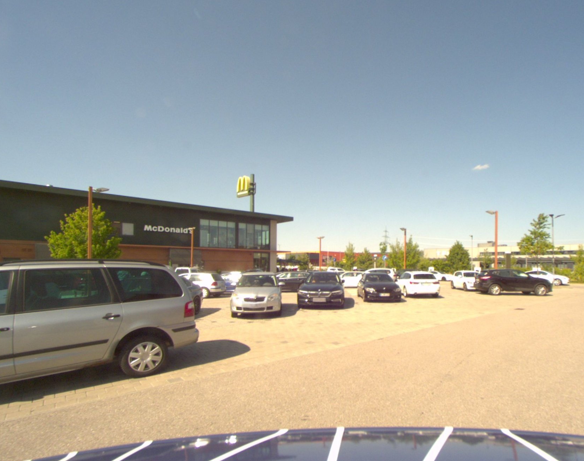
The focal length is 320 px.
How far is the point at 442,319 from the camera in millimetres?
9777

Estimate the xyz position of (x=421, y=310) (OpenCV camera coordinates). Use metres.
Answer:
(5.29, 3.22, 12.04)

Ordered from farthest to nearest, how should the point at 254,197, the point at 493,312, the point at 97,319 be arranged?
1. the point at 254,197
2. the point at 493,312
3. the point at 97,319

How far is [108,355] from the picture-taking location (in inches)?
185

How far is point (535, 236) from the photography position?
23.9 m

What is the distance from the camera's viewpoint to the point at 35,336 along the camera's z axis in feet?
14.3

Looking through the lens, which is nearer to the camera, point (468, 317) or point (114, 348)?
point (114, 348)

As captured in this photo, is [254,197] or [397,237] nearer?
[397,237]

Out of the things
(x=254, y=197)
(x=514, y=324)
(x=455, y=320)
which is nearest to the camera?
(x=514, y=324)

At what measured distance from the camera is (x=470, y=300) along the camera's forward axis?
15366 millimetres

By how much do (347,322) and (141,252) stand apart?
3581 cm

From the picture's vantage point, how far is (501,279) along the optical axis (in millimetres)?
16960

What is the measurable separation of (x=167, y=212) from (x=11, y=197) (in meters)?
13.2

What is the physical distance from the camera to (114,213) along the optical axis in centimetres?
3941

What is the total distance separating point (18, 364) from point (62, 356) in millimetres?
394

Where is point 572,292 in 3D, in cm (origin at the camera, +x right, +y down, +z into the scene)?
(1902, 409, 1869)

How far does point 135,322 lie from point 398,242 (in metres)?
34.6

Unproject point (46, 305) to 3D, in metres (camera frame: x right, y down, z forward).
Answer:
(-3.04, 0.99, 4.51)

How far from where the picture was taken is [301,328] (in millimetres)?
9143

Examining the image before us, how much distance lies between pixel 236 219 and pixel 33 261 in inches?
843

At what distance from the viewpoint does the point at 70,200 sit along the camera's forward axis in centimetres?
3752

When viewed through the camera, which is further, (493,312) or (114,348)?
(493,312)

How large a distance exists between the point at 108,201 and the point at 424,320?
1480 inches
